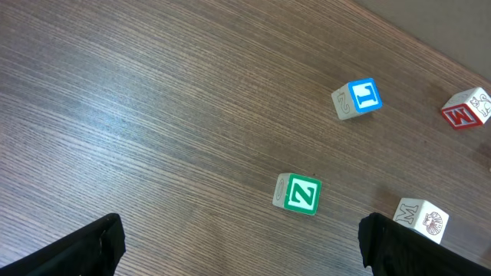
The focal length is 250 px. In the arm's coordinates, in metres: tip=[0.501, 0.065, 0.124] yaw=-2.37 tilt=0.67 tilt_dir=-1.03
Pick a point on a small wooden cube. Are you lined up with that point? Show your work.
Small wooden cube: at (418, 215)
Going straight down, the gripper lands at: (217, 203)
Error right in the image ~ 0.184 m
Error up in the image ~ -0.010 m
Image right, in the arm's axes = (cos(yaw), sin(yaw)) = (cos(-2.37), sin(-2.37)) = (-0.717, -0.697)
Image up, in the arm's axes = (-sin(yaw), cos(yaw)) = (0.697, -0.717)
Move = error right * image right + error up * image up = 0.184 * (-0.717, -0.697) + (-0.010) * (0.697, -0.717) = (-0.139, -0.121) m
Goal = tip + move = (0.501, 0.065) + (-0.139, -0.121) = (0.362, -0.056) m
Distance to move = sqrt((-0.139)**2 + (-0.121)**2) = 0.184 m
Lined up (within 0.02 m)? 0.184 >= 0.02, so no
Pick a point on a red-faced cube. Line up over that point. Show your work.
Red-faced cube: at (466, 110)
Going straight down, the gripper lands at: (217, 203)
Error right in the image ~ 0.261 m
Error up in the image ~ 0.096 m
Image right, in the arm's axes = (cos(yaw), sin(yaw)) = (cos(-2.37), sin(-2.37)) = (-0.717, -0.697)
Image up, in the arm's axes = (-sin(yaw), cos(yaw)) = (0.697, -0.717)
Move = error right * image right + error up * image up = 0.261 * (-0.717, -0.697) + 0.096 * (0.697, -0.717) = (-0.120, -0.251) m
Goal = tip + move = (0.501, 0.065) + (-0.120, -0.251) = (0.381, -0.186) m
Distance to move = sqrt((-0.120)**2 + (-0.251)**2) = 0.278 m
Lined up before the move (within 0.02 m)? 0.278 >= 0.02, so no
